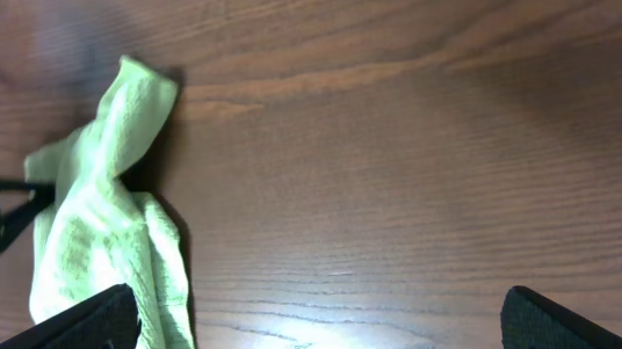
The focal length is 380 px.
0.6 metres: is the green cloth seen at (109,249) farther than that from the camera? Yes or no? No.
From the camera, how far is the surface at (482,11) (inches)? It's about 10.0 inches away.
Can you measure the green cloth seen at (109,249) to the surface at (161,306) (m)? Straight line: 0.066 metres.
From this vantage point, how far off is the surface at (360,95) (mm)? 276 millimetres, roughly.
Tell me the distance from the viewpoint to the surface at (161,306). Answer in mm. 302 millimetres, roughly.
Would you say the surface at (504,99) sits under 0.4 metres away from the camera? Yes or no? Yes.
